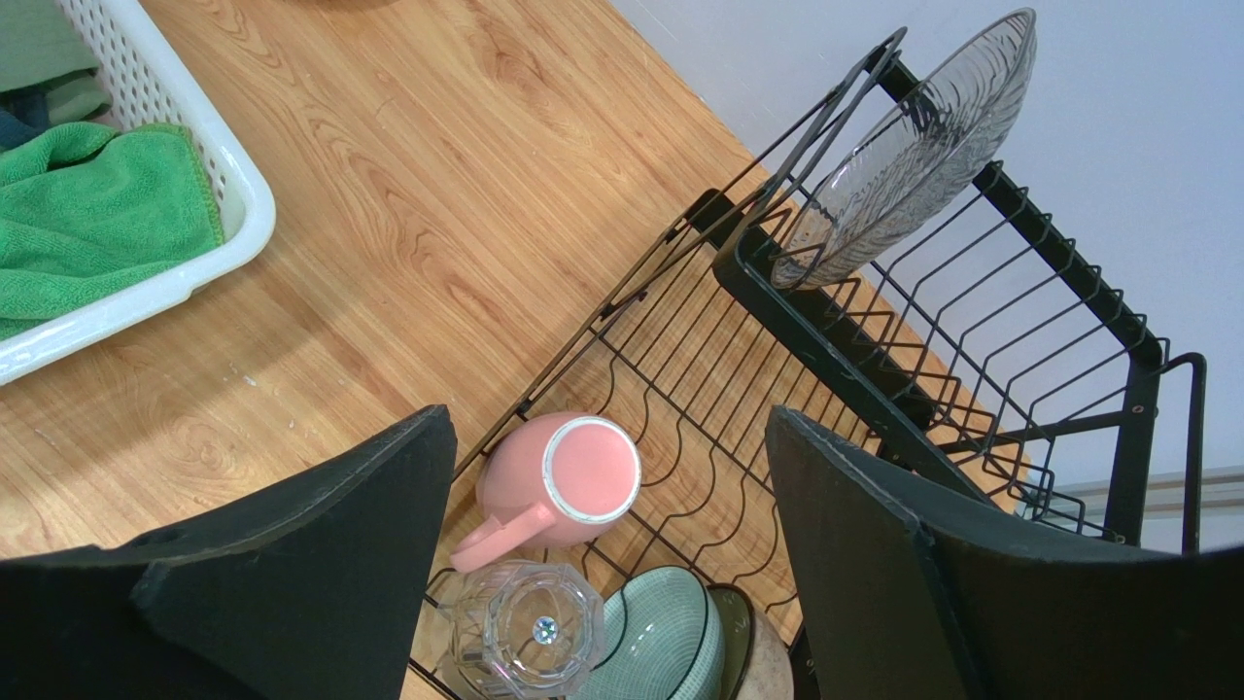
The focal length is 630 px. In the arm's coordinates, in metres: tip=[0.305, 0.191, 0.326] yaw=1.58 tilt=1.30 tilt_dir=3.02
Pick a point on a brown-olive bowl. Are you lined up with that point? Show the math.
Brown-olive bowl: at (759, 664)
Going straight down, the gripper lands at: (415, 538)
Error right in the image ~ 0.167 m
Error up in the image ~ -0.071 m
Image right, in the arm's axes = (cos(yaw), sin(yaw)) = (cos(1.58), sin(1.58)) = (-0.009, 1.000)
Image up, in the arm's axes = (-sin(yaw), cos(yaw)) = (-1.000, -0.009)
Move = error right * image right + error up * image up = 0.167 * (-0.009, 1.000) + (-0.071) * (-1.000, -0.009) = (0.069, 0.168) m
Goal = tip + move = (0.305, 0.191) + (0.069, 0.168) = (0.374, 0.359) m
Length of the move = sqrt(0.069**2 + 0.168**2) = 0.182 m
Lined up (within 0.02 m)? 0.182 >= 0.02, so no
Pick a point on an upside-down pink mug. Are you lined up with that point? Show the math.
Upside-down pink mug: at (562, 482)
Going straight down, the gripper lands at: (415, 538)
Error right in the image ~ 0.053 m
Error up in the image ~ 0.019 m
Image right, in the arm's axes = (cos(yaw), sin(yaw)) = (cos(1.58), sin(1.58)) = (-0.009, 1.000)
Image up, in the arm's axes = (-sin(yaw), cos(yaw)) = (-1.000, -0.009)
Move = error right * image right + error up * image up = 0.053 * (-0.009, 1.000) + 0.019 * (-1.000, -0.009) = (-0.019, 0.053) m
Goal = tip + move = (0.305, 0.191) + (-0.019, 0.053) = (0.286, 0.244) m
Length of the move = sqrt((-0.019)**2 + 0.053**2) = 0.056 m
Lined up (within 0.02 m)? 0.056 >= 0.02, so no
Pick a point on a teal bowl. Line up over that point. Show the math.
Teal bowl: at (657, 642)
Going straight down, the gripper lands at: (415, 538)
Error right in the image ~ 0.150 m
Error up in the image ~ -0.062 m
Image right, in the arm's axes = (cos(yaw), sin(yaw)) = (cos(1.58), sin(1.58)) = (-0.009, 1.000)
Image up, in the arm's axes = (-sin(yaw), cos(yaw)) = (-1.000, -0.009)
Move = error right * image right + error up * image up = 0.150 * (-0.009, 1.000) + (-0.062) * (-1.000, -0.009) = (0.061, 0.151) m
Goal = tip + move = (0.305, 0.191) + (0.061, 0.151) = (0.366, 0.342) m
Length of the move = sqrt(0.061**2 + 0.151**2) = 0.163 m
Lined up before the move (within 0.02 m)? 0.163 >= 0.02, so no
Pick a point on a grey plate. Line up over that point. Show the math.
Grey plate: at (905, 146)
Going straight down, the gripper lands at: (415, 538)
Error right in the image ~ 0.196 m
Error up in the image ~ 0.188 m
Image right, in the arm's axes = (cos(yaw), sin(yaw)) = (cos(1.58), sin(1.58)) = (-0.009, 1.000)
Image up, in the arm's axes = (-sin(yaw), cos(yaw)) = (-1.000, -0.009)
Move = error right * image right + error up * image up = 0.196 * (-0.009, 1.000) + 0.188 * (-1.000, -0.009) = (-0.190, 0.194) m
Goal = tip + move = (0.305, 0.191) + (-0.190, 0.194) = (0.115, 0.385) m
Length of the move = sqrt((-0.190)**2 + 0.194**2) = 0.272 m
Lined up before the move (within 0.02 m)? 0.272 >= 0.02, so no
